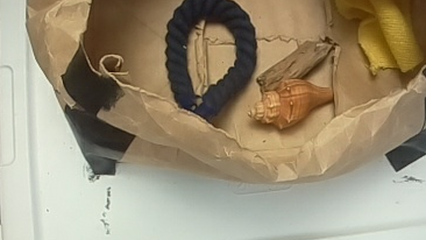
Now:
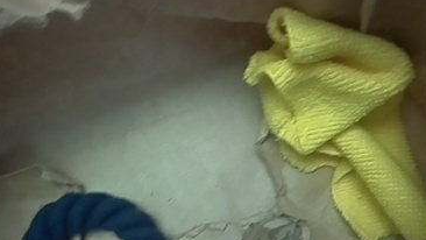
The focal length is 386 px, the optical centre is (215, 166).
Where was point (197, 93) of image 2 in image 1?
out of view
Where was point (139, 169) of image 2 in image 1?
out of view
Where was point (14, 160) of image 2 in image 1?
out of view
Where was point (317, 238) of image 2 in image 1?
[343, 57]
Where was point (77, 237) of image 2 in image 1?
[203, 21]
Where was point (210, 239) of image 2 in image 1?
[278, 44]
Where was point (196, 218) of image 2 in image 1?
[273, 30]
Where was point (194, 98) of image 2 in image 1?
out of view
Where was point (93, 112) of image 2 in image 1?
out of view
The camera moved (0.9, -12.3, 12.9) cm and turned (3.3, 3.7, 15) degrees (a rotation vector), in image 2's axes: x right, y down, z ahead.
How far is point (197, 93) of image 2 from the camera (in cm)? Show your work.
In image 1: out of view, so can't triangulate
Depth by eye ≈ 19.6 cm
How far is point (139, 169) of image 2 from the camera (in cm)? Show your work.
In image 1: out of view, so can't triangulate
Depth by eye ≈ 19.1 cm
